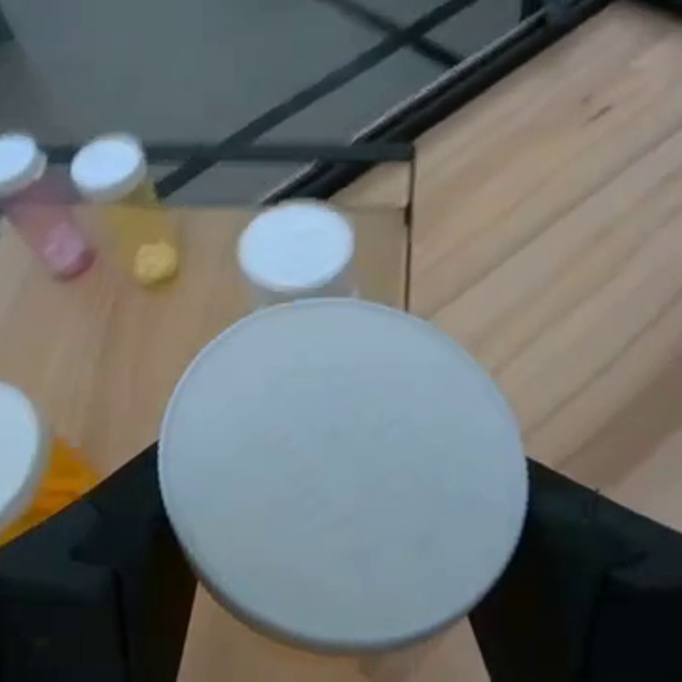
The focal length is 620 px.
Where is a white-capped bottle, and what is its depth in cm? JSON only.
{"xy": [294, 247], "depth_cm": 17.6}
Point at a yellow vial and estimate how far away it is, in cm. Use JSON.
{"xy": [118, 190], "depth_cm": 21.8}
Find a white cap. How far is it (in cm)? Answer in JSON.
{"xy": [341, 472], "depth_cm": 7.3}
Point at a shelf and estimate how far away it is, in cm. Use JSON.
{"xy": [207, 285], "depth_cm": 25.8}
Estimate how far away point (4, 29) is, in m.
2.341
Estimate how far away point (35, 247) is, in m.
0.263
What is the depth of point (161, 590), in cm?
7.5
